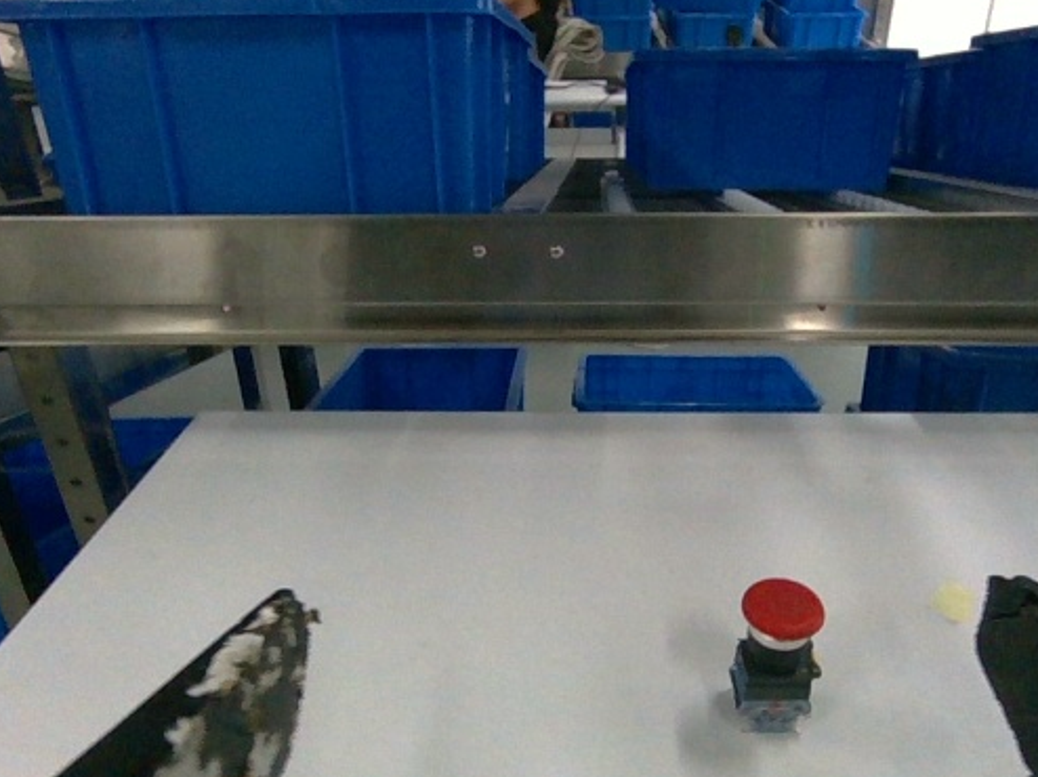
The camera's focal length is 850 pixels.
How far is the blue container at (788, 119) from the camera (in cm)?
104.4
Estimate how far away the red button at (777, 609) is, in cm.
38.2
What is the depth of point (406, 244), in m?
0.62
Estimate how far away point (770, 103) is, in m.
1.04
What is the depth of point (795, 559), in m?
0.54
